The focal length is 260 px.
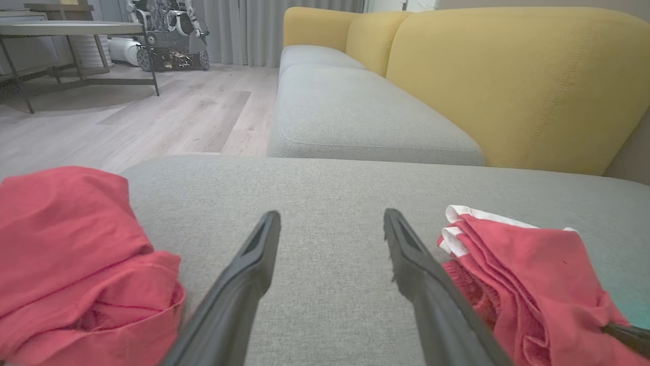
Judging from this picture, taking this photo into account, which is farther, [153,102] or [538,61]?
[153,102]

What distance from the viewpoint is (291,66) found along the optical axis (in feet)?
4.77

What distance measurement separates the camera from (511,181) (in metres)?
0.42

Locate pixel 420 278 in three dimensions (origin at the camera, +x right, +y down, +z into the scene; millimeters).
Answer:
(28, 28, 75)

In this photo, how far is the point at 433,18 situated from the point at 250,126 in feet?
3.54

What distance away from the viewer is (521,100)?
63.0 cm

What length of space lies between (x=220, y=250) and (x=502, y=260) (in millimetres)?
236

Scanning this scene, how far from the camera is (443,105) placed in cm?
95.1

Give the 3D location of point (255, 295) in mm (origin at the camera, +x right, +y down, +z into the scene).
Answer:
(-21, 34, 77)

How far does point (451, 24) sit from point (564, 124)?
58.5cm

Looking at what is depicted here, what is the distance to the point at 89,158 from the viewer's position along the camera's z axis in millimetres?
1111

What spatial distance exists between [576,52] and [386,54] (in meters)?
1.16

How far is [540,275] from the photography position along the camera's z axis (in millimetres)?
179

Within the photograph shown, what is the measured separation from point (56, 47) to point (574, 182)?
122.40 inches

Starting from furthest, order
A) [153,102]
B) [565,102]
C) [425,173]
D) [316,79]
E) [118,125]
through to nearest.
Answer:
[153,102]
[118,125]
[316,79]
[565,102]
[425,173]

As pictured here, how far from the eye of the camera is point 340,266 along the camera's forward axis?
238 millimetres

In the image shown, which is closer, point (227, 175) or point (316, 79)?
point (227, 175)

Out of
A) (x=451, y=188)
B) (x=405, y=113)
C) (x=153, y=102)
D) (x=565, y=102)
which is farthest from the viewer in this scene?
(x=153, y=102)

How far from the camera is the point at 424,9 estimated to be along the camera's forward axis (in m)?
1.78

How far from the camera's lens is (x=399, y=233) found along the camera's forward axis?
9.0 cm

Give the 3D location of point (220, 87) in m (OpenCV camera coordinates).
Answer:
(-0.908, -0.826, 2.318)

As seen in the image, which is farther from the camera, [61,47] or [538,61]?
[61,47]

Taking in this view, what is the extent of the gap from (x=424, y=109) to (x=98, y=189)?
0.87m
